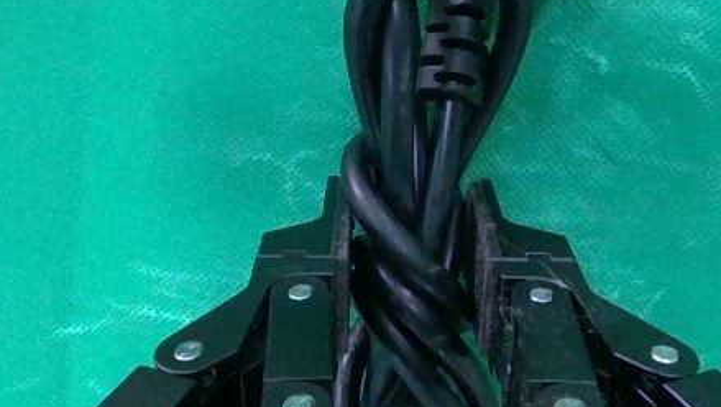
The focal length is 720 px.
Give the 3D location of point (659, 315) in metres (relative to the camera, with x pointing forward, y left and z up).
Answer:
(0.166, -0.070, -0.026)

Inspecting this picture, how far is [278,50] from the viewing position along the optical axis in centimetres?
17.7

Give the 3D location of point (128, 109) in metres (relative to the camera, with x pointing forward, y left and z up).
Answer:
(0.187, 0.060, 0.025)

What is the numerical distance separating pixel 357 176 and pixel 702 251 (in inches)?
3.26

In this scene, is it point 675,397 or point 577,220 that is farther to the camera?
point 577,220

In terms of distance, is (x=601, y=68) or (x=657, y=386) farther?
(x=601, y=68)

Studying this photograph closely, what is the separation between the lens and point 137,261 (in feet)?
0.63

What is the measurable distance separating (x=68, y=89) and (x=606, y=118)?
0.14 meters

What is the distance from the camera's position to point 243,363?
0.11 metres

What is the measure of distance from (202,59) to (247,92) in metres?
0.01

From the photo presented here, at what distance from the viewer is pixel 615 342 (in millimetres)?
111

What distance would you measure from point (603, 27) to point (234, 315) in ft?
0.34

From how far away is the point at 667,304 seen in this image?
6.50 inches

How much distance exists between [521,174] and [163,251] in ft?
0.31

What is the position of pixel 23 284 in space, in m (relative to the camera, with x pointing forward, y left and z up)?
(0.201, 0.094, -0.023)

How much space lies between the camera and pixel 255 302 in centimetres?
12.1

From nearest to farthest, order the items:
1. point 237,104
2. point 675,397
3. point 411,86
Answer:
point 675,397 → point 411,86 → point 237,104

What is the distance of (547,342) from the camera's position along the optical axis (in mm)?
108

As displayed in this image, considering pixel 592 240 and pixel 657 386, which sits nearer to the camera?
pixel 657 386

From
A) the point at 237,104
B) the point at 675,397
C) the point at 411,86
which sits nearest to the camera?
the point at 675,397

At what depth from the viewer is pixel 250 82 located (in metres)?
0.18

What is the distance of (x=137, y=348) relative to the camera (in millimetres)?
196
